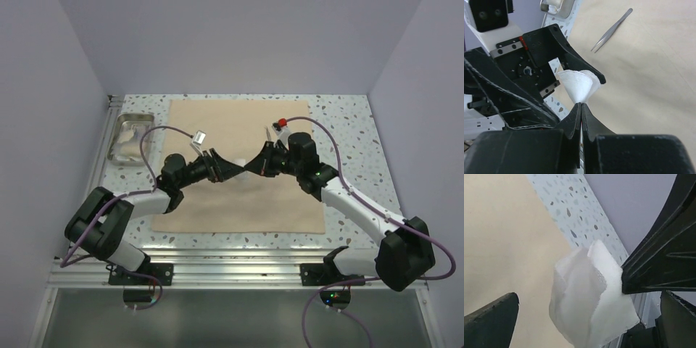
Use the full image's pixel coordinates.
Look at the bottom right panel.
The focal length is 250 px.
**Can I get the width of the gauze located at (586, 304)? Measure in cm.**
I'd say 4.6 centimeters.

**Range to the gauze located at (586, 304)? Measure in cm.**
Close to 13.4 centimeters.

